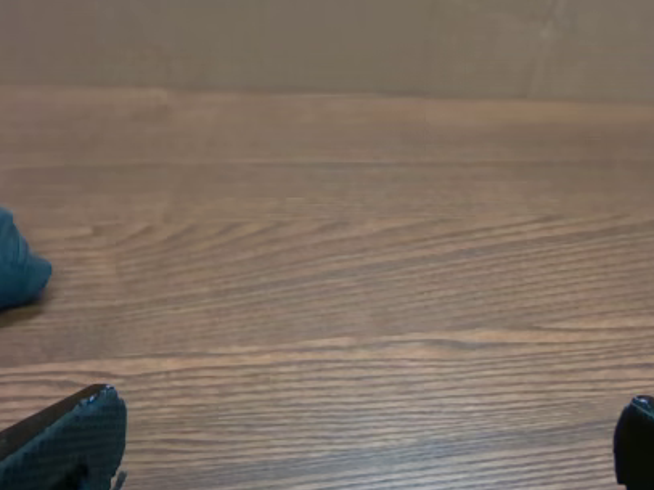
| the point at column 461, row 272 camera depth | 373 millimetres. |
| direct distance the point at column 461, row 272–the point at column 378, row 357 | 104 millimetres. |
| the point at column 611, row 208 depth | 453 millimetres. |
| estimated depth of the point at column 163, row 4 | 537 millimetres. |
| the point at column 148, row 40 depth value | 557 millimetres. |
